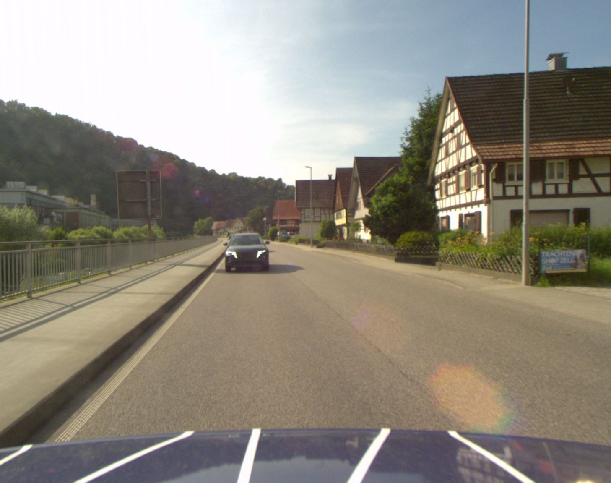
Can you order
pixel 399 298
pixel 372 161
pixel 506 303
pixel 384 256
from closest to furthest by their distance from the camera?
1. pixel 506 303
2. pixel 399 298
3. pixel 384 256
4. pixel 372 161

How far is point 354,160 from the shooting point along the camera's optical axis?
4336cm

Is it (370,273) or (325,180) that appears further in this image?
(325,180)

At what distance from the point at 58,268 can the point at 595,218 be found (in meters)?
22.0

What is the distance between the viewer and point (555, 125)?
67.8 feet

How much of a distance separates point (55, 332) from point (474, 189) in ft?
67.5

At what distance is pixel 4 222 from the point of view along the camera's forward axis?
48318 mm

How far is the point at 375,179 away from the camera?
41.1 m

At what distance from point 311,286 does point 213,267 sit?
771 cm

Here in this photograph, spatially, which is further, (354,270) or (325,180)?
(325,180)

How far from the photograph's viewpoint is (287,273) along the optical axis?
52.9 feet

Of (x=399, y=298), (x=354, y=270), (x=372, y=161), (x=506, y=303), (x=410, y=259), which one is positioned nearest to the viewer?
(x=506, y=303)

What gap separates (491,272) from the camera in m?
11.6

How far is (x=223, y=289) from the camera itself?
38.1ft

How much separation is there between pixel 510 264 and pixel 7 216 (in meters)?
60.9

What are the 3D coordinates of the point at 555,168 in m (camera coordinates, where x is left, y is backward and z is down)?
(-11.52, -19.57, -3.44)

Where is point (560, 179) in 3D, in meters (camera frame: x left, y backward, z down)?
(-11.72, -19.62, -2.90)

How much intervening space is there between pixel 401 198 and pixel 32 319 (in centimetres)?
1897

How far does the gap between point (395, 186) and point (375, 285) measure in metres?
11.9

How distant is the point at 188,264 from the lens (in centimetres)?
1836

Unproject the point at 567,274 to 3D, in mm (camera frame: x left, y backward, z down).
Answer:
(-6078, -9925, 768)

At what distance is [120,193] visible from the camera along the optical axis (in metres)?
18.5

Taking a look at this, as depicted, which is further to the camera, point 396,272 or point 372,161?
point 372,161
